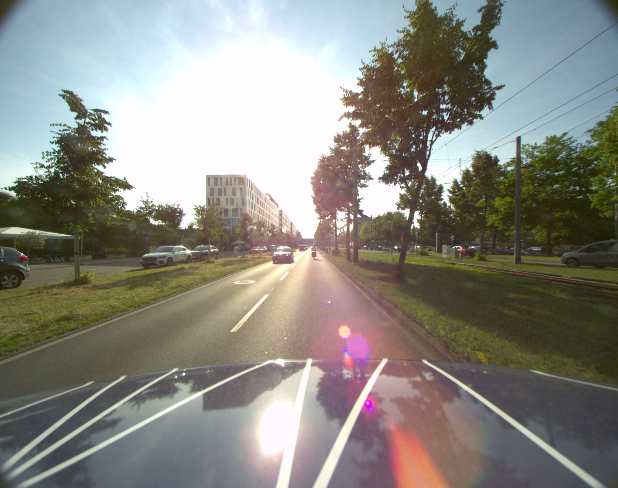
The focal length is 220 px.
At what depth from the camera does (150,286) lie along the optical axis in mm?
8944

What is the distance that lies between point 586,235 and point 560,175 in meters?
15.7

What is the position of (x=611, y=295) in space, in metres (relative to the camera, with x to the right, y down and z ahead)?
(9.43, 1.60, 6.88)

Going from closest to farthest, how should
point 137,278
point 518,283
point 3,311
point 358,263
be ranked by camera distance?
1. point 3,311
2. point 518,283
3. point 137,278
4. point 358,263

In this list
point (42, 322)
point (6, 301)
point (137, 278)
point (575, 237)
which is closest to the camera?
point (42, 322)

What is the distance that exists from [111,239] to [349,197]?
3248 centimetres

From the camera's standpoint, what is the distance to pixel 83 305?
6265 millimetres

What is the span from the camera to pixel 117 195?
8081 millimetres

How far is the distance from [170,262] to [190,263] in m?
2.83

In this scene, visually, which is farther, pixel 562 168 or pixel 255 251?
pixel 255 251

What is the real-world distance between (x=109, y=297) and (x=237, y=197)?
72.0 metres

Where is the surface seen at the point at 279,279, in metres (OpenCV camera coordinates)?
(-1.48, 1.79, 11.24)

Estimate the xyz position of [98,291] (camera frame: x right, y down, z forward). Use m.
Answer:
(-7.50, 1.71, 7.96)

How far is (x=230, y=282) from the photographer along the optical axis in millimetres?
10602

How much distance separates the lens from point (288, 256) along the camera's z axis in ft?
68.1

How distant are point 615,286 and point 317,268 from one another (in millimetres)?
12882

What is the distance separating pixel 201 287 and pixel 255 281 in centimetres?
229

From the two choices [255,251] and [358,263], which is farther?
[255,251]

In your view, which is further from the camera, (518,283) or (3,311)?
(518,283)

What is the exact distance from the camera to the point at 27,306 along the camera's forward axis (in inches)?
239

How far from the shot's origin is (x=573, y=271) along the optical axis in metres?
11.7

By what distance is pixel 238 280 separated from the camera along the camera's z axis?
11.0 metres

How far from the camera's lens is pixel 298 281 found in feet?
34.6
